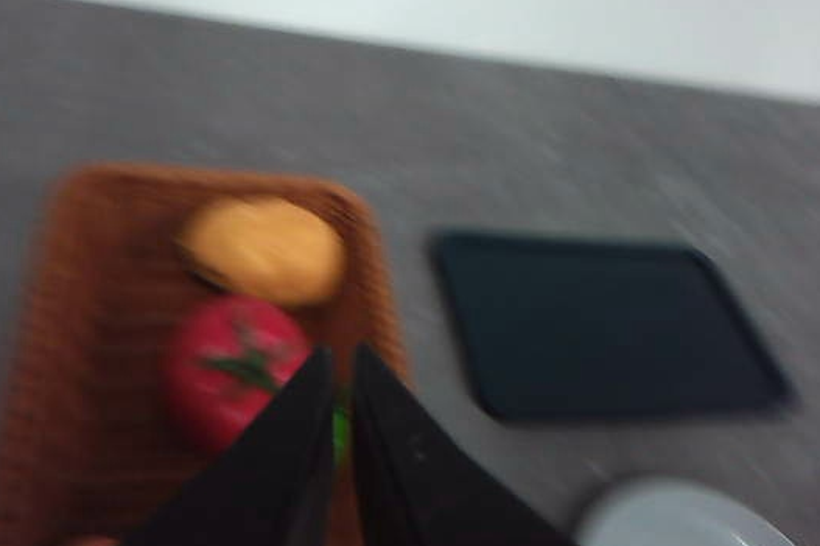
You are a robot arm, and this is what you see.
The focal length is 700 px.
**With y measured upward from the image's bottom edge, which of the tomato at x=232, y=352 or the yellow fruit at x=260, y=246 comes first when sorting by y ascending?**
the tomato

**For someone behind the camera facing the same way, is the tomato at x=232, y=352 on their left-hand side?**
yes

